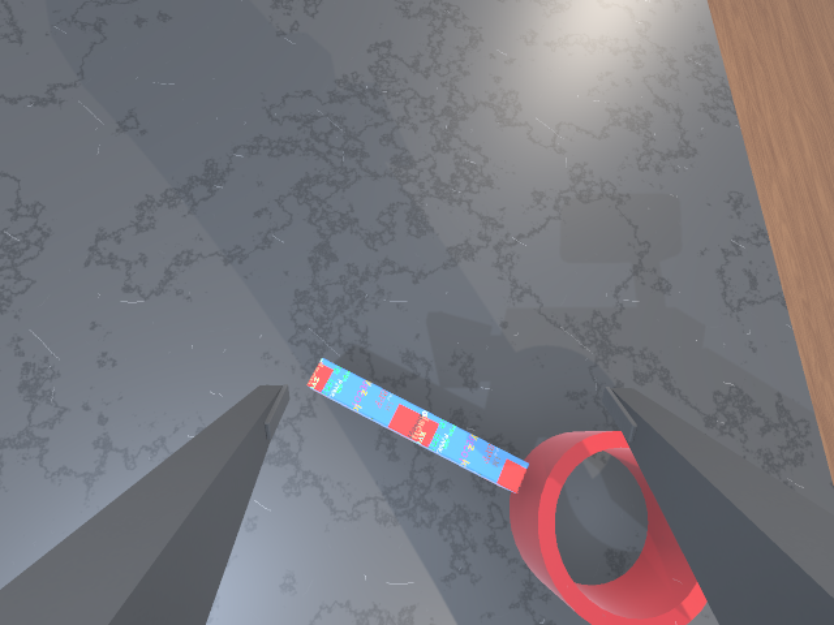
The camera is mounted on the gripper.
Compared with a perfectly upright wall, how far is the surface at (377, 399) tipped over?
90 deg

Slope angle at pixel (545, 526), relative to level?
2 deg

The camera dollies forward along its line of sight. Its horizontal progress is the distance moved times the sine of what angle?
16 deg

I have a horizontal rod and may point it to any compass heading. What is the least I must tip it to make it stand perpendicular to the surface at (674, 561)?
0 deg

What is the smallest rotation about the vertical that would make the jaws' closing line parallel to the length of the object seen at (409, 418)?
26 deg

